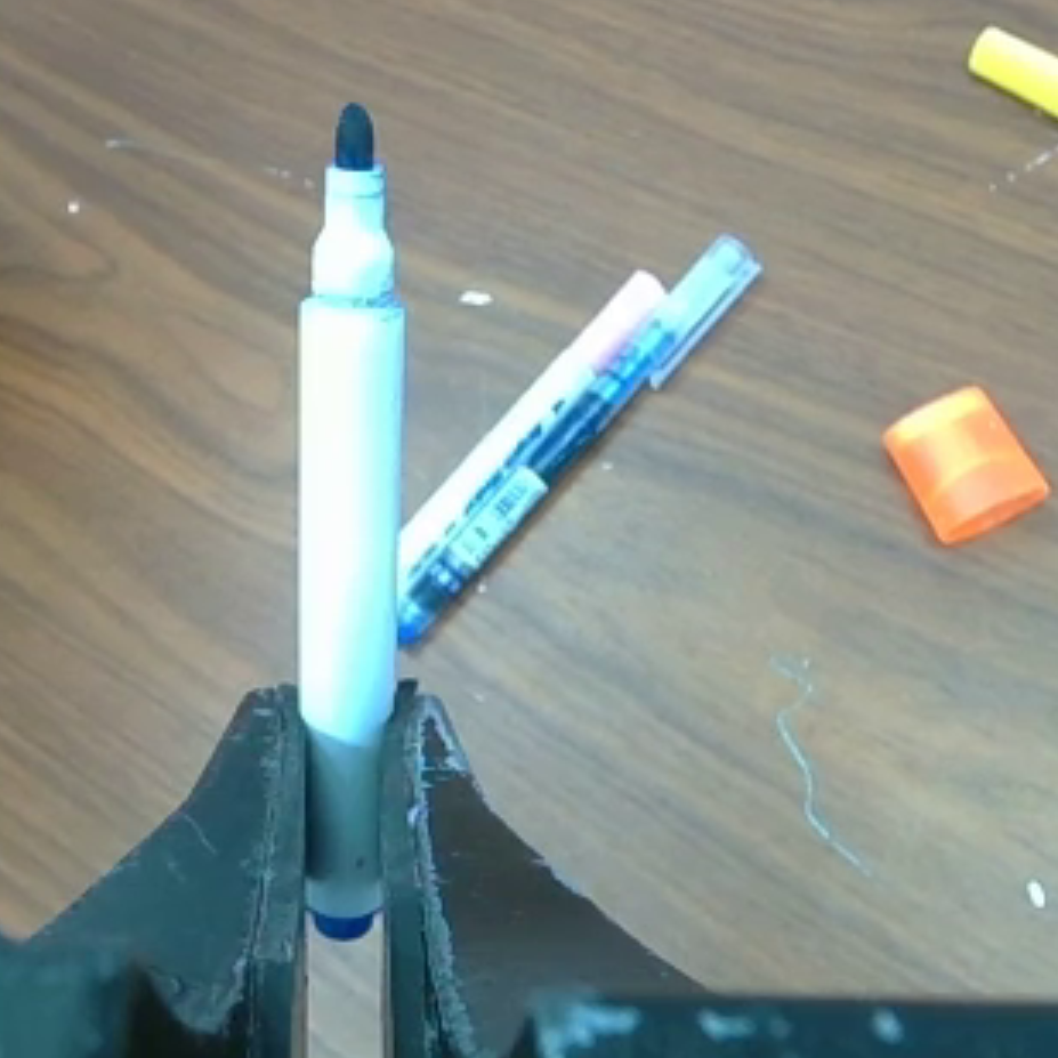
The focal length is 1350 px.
### In a re-render with exponential distance fog, which would show stronger contrast, the small yellow cap at pixel (1011, 63) or the white pen at pixel (350, 316)?
the white pen

### Which way would you flick the white pen at pixel (350, 316), left or right from the camera's view, to shrink its gap to the small yellow cap at pixel (1011, 63)?
right

### If the small orange cap at pixel (960, 457) were stacked directly on top of the white pen at pixel (350, 316), which way would the small orange cap at pixel (960, 457) have to shift sideways in the image: left or right?
left

### Is less or more of the small orange cap at pixel (960, 457) found on the photo's left half than on its right half?
less

### Pushed sideways the short way to the frame's border, which border does the small yellow cap at pixel (1011, 63) hit, left or right?
right

### Someone says the white pen at pixel (350, 316) is farther from the camera than the small yellow cap at pixel (1011, 63). Are they right?
no

